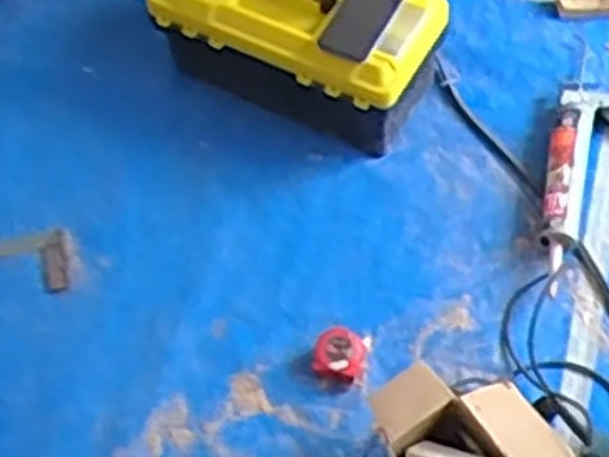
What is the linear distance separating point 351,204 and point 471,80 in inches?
11.22

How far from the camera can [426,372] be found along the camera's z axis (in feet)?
4.104

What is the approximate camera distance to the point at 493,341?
1367mm

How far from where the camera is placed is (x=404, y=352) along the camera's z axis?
4.470 feet

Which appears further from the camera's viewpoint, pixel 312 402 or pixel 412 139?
pixel 412 139

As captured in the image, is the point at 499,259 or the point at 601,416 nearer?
the point at 601,416

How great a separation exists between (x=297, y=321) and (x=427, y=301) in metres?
0.177

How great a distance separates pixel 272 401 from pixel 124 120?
1.570 ft

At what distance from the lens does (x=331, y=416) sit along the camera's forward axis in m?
1.317

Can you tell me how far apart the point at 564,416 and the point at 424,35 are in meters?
0.534

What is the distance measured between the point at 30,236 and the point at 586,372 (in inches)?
30.49

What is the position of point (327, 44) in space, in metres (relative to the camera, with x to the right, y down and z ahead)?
(0.031, -0.241, 1.382)

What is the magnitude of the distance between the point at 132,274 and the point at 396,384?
40.9cm

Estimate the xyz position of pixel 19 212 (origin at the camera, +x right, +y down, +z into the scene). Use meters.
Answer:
(-0.396, -0.022, 1.465)

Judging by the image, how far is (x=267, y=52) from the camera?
4.760ft

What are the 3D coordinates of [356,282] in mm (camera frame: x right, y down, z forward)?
(70, 74, 1417)

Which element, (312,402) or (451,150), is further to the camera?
(451,150)

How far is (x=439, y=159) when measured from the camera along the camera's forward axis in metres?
1.517

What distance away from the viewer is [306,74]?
4.538 feet

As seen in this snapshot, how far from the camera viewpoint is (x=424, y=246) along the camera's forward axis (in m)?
1.443

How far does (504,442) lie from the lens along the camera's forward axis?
1.202 metres
